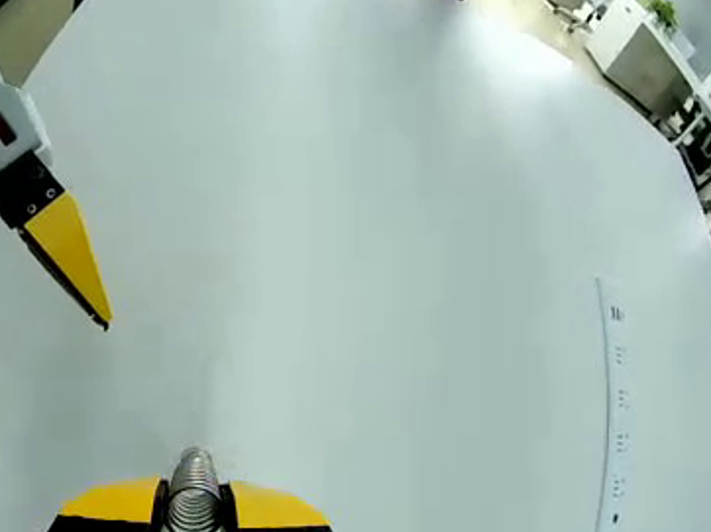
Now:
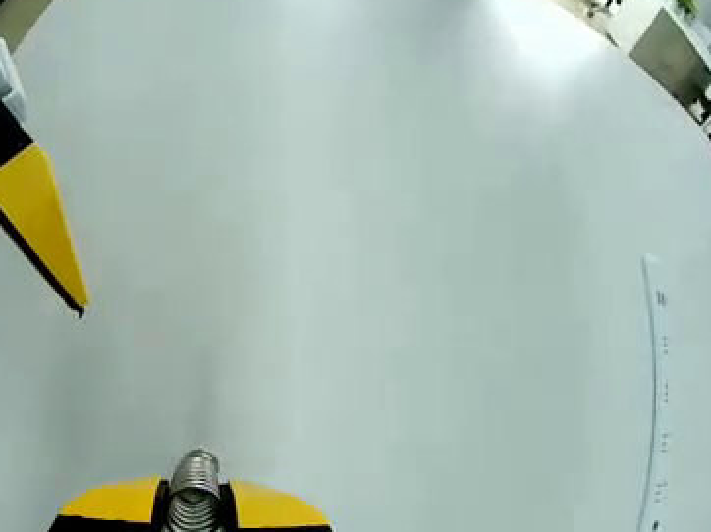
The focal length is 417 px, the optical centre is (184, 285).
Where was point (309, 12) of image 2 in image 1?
[296, 51]
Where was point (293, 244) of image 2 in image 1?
[278, 269]
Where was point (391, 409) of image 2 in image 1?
[364, 412]
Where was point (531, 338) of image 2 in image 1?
[493, 350]
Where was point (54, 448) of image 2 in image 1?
[69, 448]
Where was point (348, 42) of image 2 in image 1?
[331, 80]
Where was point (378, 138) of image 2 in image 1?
[355, 172]
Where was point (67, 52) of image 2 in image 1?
[74, 86]
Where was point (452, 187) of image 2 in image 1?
[422, 216]
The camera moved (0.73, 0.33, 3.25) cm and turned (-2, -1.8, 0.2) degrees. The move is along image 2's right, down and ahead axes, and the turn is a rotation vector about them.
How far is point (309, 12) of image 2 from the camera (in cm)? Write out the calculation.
In image 1: (296, 51)
Lens distortion: too large to triangulate
Depth by eye ~ 28.3 cm
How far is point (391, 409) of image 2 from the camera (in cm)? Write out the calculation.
In image 1: (364, 412)
Lens distortion: too large to triangulate
Depth by eye ~ 18.5 cm
